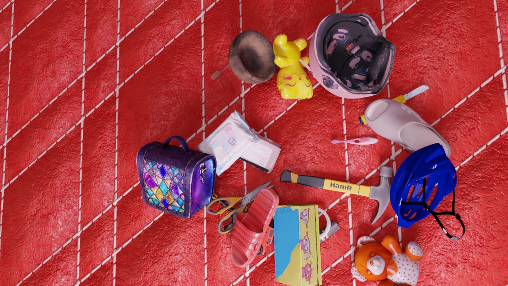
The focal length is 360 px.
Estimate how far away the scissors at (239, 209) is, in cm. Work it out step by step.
Edge pixels: (270, 181), (220, 233)
Actual size parallel to the image plane: about 22.1 cm
Size in pixels = sqrt((270 - 220)^2 + (233 - 181)^2) = 72 px
Distance = focal length * actual size / size in pixels = 360 * 22.1 / 72 = 110.5 cm
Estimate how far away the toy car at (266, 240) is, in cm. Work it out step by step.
Edge pixels: (272, 222), (259, 256)
Actual size parallel to the image plane: about 10.9 cm
Size in pixels = sqrt((272 - 259)^2 + (256 - 222)^2) = 36 px
Distance = focal length * actual size / size in pixels = 360 * 10.9 / 36 = 109.0 cm
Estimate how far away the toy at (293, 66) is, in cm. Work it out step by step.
Edge pixels: (284, 34), (291, 99)
Actual size parallel to the image plane: about 19.7 cm
Size in pixels = sqrt((291 - 284)^2 + (99 - 34)^2) = 65 px
Distance = focal length * actual size / size in pixels = 360 * 19.7 / 65 = 109.1 cm
